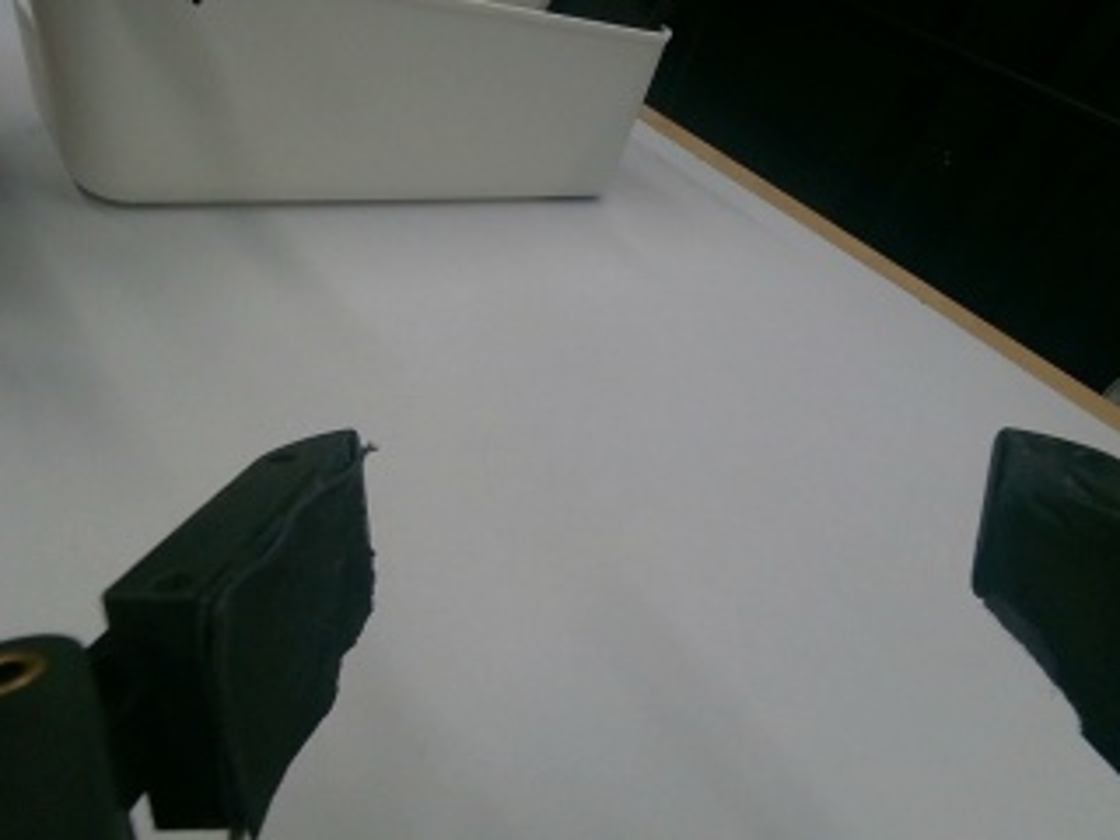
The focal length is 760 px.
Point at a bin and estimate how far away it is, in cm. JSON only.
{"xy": [334, 96], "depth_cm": 30.6}
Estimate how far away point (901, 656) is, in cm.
23.1
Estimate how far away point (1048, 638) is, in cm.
8.5
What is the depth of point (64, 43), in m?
0.252
